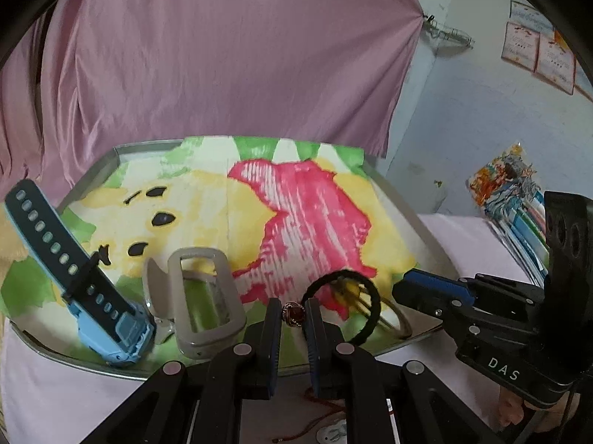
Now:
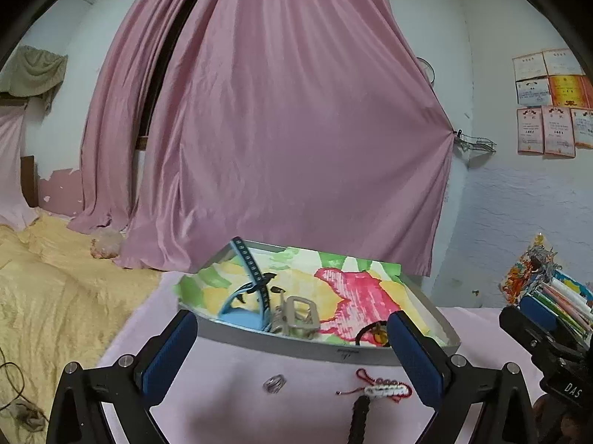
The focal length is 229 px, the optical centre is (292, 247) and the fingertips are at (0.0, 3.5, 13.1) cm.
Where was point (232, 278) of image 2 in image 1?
[100, 217]
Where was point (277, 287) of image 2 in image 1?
[165, 214]
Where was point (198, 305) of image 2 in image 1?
[43, 302]
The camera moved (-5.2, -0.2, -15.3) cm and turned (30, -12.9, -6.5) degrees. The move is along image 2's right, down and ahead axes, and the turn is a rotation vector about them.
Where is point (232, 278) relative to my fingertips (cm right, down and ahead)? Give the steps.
Match in image 1: (100, 217)
Lens distortion: too large to triangulate
Depth by eye ≈ 34.5 cm
Right of the camera ≈ -9.4 cm
Down from the camera ≈ 4.9 cm
From the fingertips = (right, down, depth) - fingertips = (-9.4, 4.9, 34.5) - (0.0, 3.5, 13.1) = (-9.4, 1.4, 21.4) cm
Between the fingers? no
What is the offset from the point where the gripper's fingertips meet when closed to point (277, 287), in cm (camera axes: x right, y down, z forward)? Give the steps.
Match in image 1: (165, 214)
Lens distortion: too large to triangulate
Depth by eye ≈ 35.4 cm
Right of the camera = (x - centre x) × depth / focal length = (277 - 292) × 35.4 / 229 = -2.3 cm
Down from the camera = (y - centre y) × depth / focal length = (287 - 247) × 35.4 / 229 = 6.2 cm
From the fingertips = (right, down, depth) - fingertips = (-2.3, 6.2, 35.4) - (0.0, 3.5, 13.1) = (-2.3, 2.7, 22.3) cm
Between the fingers? no
